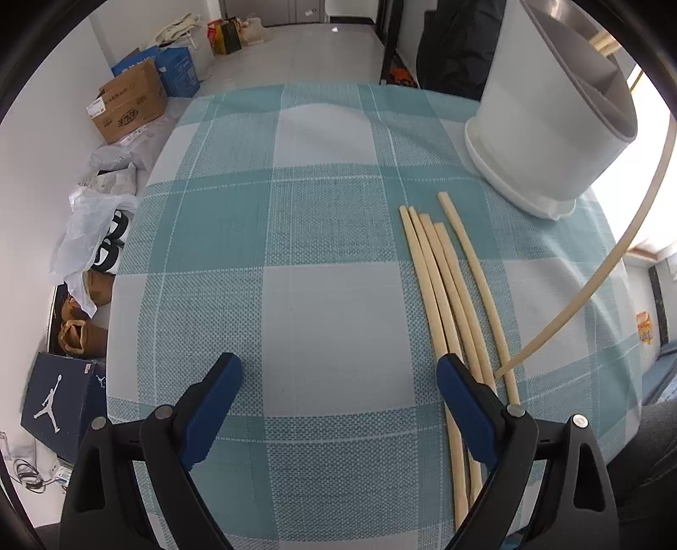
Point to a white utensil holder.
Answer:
(546, 140)

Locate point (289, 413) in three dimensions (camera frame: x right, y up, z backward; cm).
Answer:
(-2.2, -5.6, -10.7)

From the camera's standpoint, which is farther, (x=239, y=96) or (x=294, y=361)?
(x=239, y=96)

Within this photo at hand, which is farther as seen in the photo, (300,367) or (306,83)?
(306,83)

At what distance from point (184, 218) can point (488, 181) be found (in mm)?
207

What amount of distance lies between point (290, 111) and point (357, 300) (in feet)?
0.544

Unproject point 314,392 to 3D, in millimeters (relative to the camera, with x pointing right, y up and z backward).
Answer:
(-11, -47, -111)

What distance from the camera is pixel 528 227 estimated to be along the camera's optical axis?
14.6 centimetres

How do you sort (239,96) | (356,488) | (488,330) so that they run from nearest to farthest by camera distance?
(356,488) < (488,330) < (239,96)

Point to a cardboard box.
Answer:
(127, 106)

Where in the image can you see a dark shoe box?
(59, 402)

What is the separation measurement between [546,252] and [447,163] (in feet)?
0.319

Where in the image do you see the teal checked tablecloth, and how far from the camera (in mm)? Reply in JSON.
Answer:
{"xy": [262, 220], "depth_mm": 139}

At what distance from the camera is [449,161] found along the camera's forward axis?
16.2cm

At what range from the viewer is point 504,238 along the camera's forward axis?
0.467 feet

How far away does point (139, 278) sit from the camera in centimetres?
12.2

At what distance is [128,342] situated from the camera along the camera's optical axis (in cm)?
10.9

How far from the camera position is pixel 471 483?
0.093m

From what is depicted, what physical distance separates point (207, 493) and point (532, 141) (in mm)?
262

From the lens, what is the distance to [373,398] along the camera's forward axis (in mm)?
111

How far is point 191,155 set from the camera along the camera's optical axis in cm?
15.6
